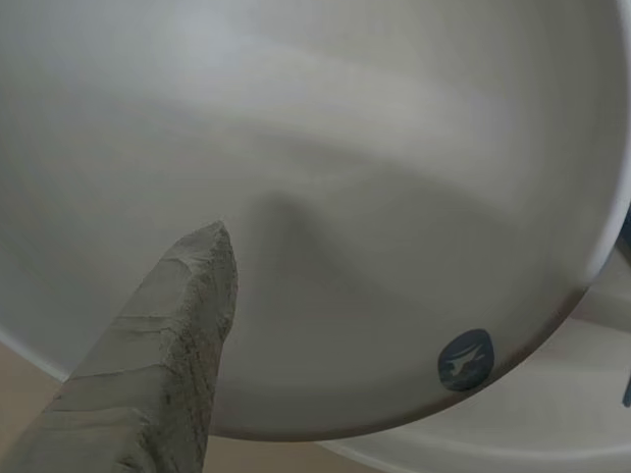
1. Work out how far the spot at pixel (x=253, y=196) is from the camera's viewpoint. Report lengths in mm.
140 millimeters
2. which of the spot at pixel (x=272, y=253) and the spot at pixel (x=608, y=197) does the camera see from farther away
the spot at pixel (x=272, y=253)
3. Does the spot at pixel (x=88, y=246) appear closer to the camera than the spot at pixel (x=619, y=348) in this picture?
yes
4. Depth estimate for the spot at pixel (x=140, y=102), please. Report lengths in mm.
131 millimeters
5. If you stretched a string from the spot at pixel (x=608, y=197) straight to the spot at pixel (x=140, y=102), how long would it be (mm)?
86 millimeters
